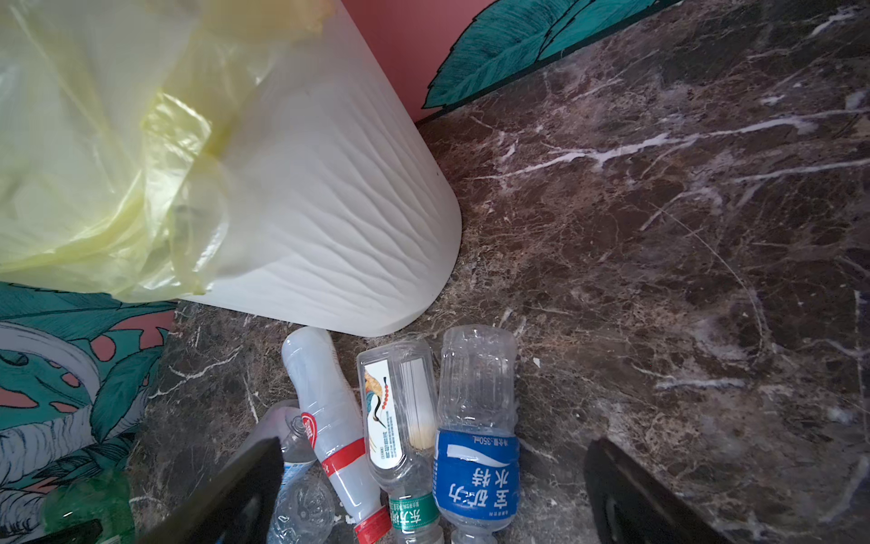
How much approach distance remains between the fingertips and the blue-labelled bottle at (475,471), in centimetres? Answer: 6.7
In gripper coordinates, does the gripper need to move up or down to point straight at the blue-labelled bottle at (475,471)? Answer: down
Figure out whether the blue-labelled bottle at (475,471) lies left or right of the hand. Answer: right
